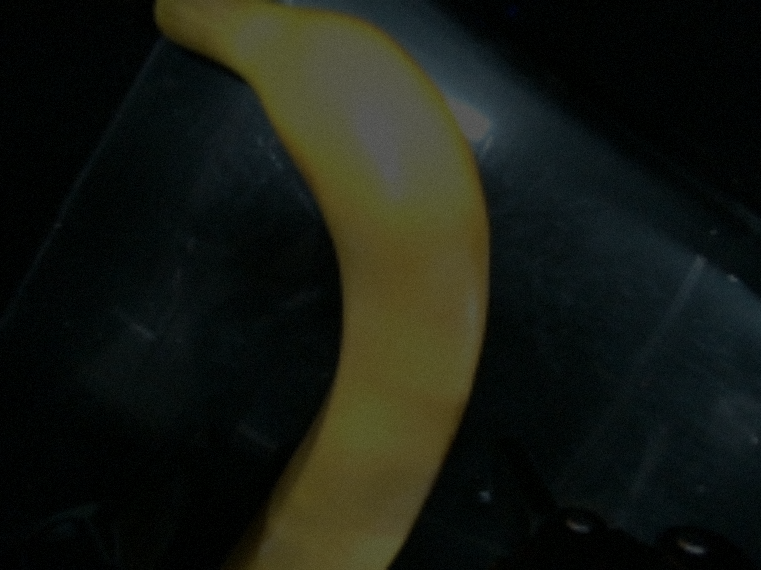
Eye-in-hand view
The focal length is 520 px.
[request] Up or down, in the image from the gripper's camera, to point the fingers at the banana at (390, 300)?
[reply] up
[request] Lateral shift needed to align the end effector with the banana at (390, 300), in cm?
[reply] 1.4 cm right
